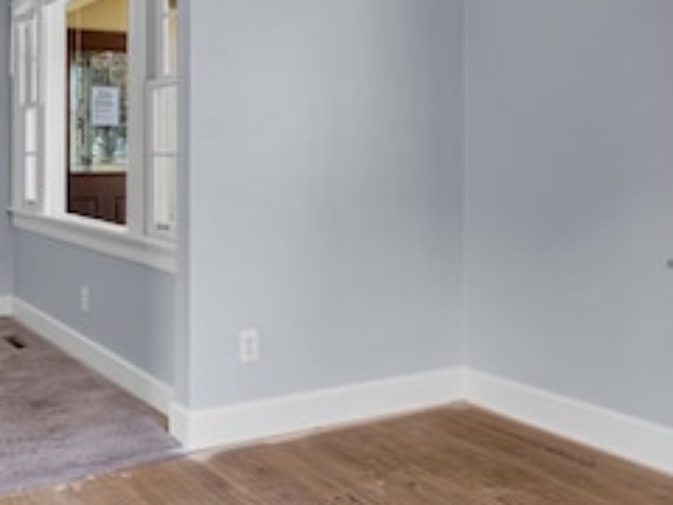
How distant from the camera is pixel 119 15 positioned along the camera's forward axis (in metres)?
6.14

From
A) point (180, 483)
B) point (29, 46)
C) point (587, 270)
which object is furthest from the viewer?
point (29, 46)

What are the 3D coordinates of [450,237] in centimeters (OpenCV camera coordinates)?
(50, -9, 408)

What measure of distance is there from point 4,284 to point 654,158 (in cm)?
423

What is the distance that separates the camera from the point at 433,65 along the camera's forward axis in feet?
12.9

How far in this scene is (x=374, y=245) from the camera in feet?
12.6

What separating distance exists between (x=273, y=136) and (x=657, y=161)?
1445 mm

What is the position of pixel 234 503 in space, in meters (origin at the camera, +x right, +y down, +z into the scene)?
(-0.36, 0.83, 2.91)

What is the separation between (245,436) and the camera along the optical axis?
11.5 ft

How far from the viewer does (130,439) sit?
11.2ft

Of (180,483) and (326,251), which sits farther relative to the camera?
(326,251)

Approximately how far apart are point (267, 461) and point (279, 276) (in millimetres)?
732

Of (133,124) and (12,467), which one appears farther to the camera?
(133,124)

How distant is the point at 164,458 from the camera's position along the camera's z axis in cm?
326

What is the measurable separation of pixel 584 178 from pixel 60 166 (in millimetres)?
3142

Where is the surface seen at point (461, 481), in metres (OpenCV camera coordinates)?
(0.42, 0.79, 3.22)

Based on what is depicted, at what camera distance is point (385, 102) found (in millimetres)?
3797

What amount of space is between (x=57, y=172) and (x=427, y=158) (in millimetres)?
2452

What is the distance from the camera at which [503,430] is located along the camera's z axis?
379cm

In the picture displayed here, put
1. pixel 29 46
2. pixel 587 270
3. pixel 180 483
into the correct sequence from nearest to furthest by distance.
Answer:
1. pixel 180 483
2. pixel 587 270
3. pixel 29 46

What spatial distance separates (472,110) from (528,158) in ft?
1.31

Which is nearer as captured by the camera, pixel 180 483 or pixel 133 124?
pixel 180 483

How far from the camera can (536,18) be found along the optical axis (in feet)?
12.1
